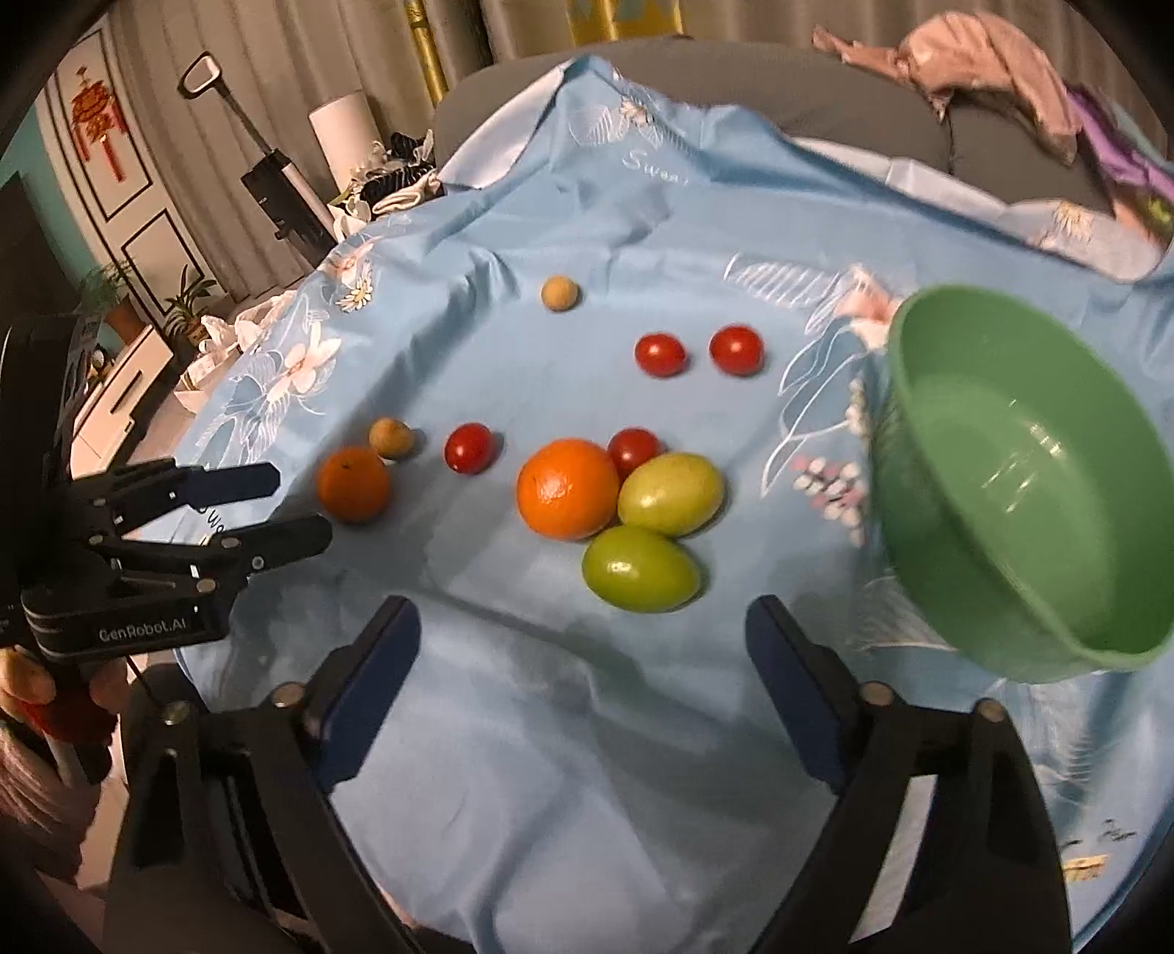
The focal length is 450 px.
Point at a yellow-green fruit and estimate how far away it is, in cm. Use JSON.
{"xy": [670, 494], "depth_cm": 18.0}
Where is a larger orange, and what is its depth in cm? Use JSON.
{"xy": [569, 488], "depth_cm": 18.3}
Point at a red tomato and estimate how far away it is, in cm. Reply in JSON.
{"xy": [735, 349], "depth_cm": 23.8}
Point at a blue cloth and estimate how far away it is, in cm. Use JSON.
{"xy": [577, 776], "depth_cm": 13.9}
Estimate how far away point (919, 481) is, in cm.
11.9
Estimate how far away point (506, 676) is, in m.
0.15
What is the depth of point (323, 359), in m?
0.35
